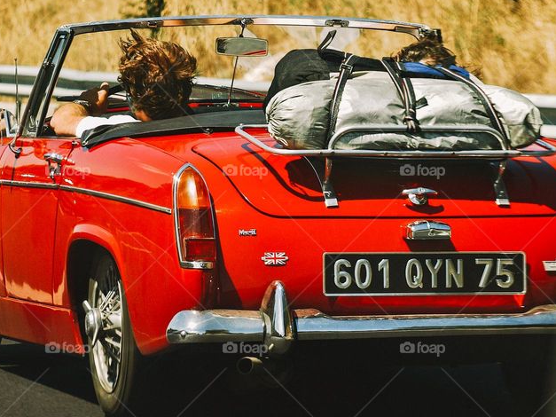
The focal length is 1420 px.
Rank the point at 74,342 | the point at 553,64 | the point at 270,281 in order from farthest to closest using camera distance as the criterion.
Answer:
the point at 553,64 → the point at 74,342 → the point at 270,281

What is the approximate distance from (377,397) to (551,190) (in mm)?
1358

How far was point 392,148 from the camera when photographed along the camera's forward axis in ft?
17.1

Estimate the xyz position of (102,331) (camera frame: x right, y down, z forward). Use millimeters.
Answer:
(-721, 504, 5801)

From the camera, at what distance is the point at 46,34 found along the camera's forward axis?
1197 inches

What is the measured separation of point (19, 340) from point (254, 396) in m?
1.14

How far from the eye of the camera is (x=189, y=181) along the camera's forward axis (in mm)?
5130

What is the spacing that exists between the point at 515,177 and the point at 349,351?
0.96 meters

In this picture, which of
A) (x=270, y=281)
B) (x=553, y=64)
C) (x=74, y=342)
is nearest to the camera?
(x=270, y=281)

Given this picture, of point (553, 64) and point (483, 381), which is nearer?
point (483, 381)

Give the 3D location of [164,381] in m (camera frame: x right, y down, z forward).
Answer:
(-0.45, 0.68, 5.57)

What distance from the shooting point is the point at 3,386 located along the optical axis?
256 inches

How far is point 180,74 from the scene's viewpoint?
20.5 feet

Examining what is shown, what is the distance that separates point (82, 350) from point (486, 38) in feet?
49.7

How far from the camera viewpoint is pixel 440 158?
5.33m

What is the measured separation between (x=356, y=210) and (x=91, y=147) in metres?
1.25

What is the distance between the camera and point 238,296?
510 cm

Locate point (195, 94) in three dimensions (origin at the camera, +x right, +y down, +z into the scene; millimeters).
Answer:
(-392, -542, 6743)

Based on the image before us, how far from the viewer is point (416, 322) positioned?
16.9 feet

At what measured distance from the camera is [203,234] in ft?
16.7

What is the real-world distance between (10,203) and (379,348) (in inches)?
80.9

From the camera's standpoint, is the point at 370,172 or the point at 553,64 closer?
the point at 370,172

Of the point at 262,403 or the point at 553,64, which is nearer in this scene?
the point at 262,403
